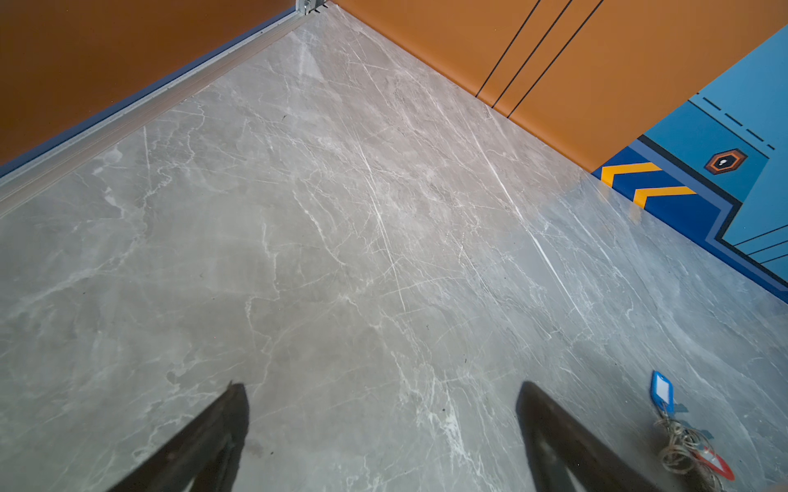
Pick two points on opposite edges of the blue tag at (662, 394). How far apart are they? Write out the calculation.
True span ≈ 4.1 cm
Edges: (662, 374), (662, 411)
Span in pixels = 411 - 374 = 37 px
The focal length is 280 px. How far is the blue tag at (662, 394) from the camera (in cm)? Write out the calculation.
Distance = focal length * true span / span in pixels = 280 * 4.1 / 37 = 31.0 cm
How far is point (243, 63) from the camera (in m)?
0.320
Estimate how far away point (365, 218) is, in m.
0.279
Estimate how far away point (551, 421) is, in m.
0.076
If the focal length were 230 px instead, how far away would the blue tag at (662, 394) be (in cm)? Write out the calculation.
Distance = focal length * true span / span in pixels = 230 * 4.1 / 37 = 25.5 cm
